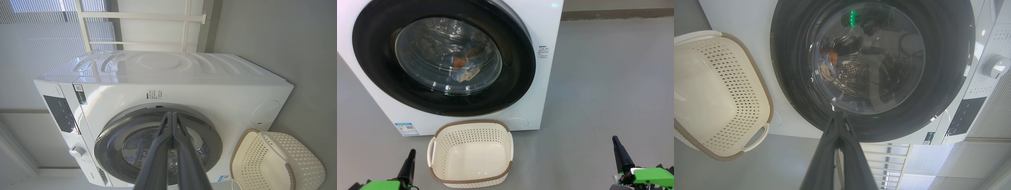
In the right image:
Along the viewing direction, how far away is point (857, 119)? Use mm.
~402 mm
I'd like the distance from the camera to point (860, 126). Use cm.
~40.1 cm
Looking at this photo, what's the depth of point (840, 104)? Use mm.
~413 mm
